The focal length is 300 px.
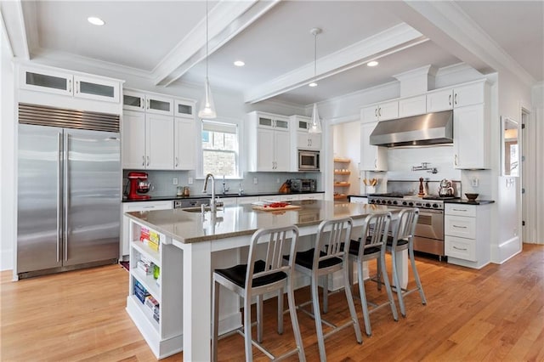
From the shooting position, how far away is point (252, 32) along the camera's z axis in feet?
11.0

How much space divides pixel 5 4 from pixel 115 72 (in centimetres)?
191

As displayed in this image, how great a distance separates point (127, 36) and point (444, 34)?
11.0 feet

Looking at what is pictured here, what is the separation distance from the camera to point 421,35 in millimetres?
3098

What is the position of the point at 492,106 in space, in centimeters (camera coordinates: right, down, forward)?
(300, -101, 411)

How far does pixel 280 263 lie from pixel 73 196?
311 centimetres

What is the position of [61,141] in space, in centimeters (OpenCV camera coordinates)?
(-252, -47, 362)

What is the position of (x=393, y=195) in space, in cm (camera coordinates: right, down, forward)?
(199, 23, 497)

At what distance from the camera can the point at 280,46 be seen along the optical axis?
147 inches

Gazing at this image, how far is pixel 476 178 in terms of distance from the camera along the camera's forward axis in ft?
14.2

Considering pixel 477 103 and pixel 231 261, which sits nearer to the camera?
pixel 231 261

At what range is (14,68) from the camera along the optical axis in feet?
11.4

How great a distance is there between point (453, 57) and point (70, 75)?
493 centimetres

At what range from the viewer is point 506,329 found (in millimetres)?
2365

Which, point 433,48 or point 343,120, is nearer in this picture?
point 433,48

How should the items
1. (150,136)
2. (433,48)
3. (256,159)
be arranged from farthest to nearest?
(256,159) → (150,136) → (433,48)

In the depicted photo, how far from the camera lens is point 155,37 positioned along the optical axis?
3516mm

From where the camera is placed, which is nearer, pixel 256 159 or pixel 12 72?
pixel 12 72

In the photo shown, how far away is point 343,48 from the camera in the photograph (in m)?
3.77

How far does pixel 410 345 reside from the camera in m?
2.13

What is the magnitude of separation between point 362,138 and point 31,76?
4795mm

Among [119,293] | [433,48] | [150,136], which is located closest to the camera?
[119,293]

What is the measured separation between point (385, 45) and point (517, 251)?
378cm
